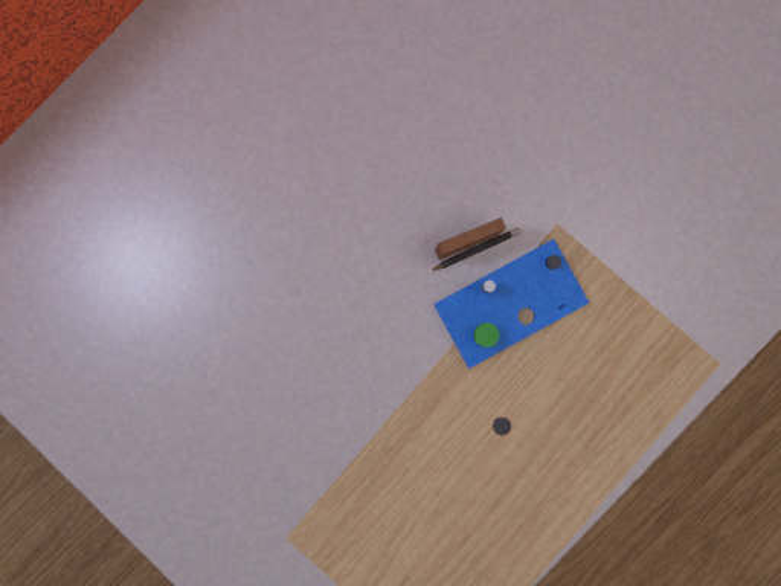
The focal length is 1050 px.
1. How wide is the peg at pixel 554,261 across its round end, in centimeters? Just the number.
1.6
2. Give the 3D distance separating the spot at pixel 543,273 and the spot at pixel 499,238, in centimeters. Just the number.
6.4
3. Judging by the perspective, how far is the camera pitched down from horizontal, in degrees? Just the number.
88
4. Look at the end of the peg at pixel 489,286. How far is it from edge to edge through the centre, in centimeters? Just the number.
1.3
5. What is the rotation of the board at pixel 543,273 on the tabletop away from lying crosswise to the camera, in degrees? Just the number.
29
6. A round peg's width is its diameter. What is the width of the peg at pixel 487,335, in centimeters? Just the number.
2.7
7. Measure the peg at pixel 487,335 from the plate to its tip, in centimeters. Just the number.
2.3
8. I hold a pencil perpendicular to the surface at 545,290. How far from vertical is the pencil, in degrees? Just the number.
0
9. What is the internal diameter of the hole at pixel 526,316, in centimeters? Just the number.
2.0
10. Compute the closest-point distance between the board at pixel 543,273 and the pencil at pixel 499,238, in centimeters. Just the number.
2.3
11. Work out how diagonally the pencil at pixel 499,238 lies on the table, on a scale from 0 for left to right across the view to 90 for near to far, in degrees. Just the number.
24
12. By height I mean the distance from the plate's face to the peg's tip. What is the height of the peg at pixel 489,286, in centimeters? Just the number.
4.6
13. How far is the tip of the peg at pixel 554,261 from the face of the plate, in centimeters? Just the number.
1.7
